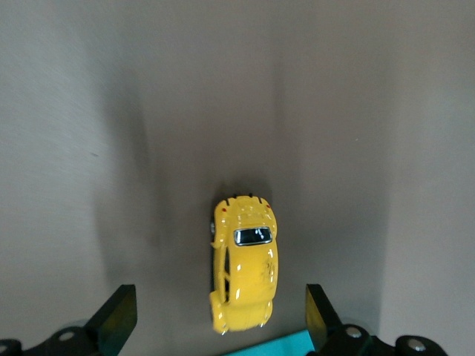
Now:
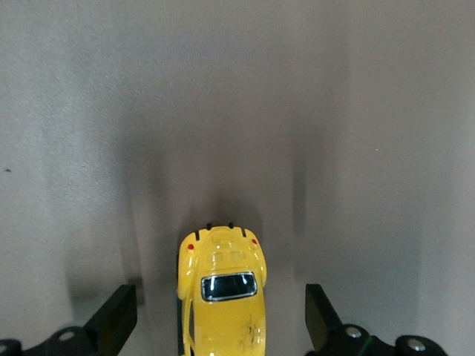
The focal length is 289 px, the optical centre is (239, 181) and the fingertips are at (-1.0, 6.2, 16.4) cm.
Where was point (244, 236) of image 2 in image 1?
[260, 202]
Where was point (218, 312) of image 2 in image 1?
[246, 253]
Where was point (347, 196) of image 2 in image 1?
[334, 174]
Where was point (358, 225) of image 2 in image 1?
[341, 196]
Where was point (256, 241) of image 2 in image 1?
[269, 206]
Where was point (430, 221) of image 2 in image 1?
[396, 194]
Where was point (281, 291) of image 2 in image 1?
[286, 246]
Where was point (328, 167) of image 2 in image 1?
[320, 152]
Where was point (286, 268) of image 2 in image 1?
[290, 227]
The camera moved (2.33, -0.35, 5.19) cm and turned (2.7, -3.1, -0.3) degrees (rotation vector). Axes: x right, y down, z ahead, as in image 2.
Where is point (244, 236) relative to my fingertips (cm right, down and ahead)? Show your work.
Match in image 1: (260, 202)
Lens distortion: small
Corrected for the turn = (260, 202) rotated by (-2.7, 3.1, 0.3) degrees = (276, 216)
Shift in x = 276 − 244 = 32 px
Pixels from centre = 276 − 239 = 37 px
Depth = (focal length × move right − pixels from centre × move ahead) ÷ shift = (289 × 2.33 − 37 × 5.19) ÷ 32 = (673.37 − 192.03) ÷ 32 = 481.34 ÷ 32 = 15.0 cm
Right of the camera = (x − centre x) × depth ÷ focal length = (244 − 239) × 15.0 ÷ 289 = 0.3 cm
Down from the camera = (y − centre y) × depth ÷ focal length = (236 − 181) × 15.0 ÷ 289 = 2.9 cm
From the fingertips = (right, down, depth) − fingertips = (0.3, 2.9, 15.0) − (-1.0, 6.2, 16.4) = (1.3, -3.3, -1.4) cm
If I closed now, would that point be between the fingertips? no
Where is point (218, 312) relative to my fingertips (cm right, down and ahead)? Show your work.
Match in image 1: (246, 253)
Lens distortion: small
Corrected for the turn = (246, 253) rotated by (-2.7, 3.1, 0.3) degrees = (261, 268)
Shift in y = 268 − 312 = -44 px
Pixels from centre = 268 − 181 = 87 px
Depth = (focal length × move down − pixels from centre × move ahead) ÷ shift = (289 × (-0.35) − 87 × 5.19) ÷ (-44) = (-101.15 − 451.53) ÷ (-44) = -552.68 ÷ (-44) = 12.6 cm
Right of the camera = (x − centre x) × depth ÷ focal length = (218 − 239) × 12.6 ÷ 289 = -0.9 cm
Down from the camera = (y − centre y) × depth ÷ focal length = (312 − 181) × 12.6 ÷ 289 = 5.7 cm
From the fingertips = (right, down, depth) − fingertips = (-0.9, 5.7, 12.6) − (-1.0, 6.2, 16.4) = (0.1, -0.5, -3.8) cm
If I closed now, would that point be between the fingertips? maybe
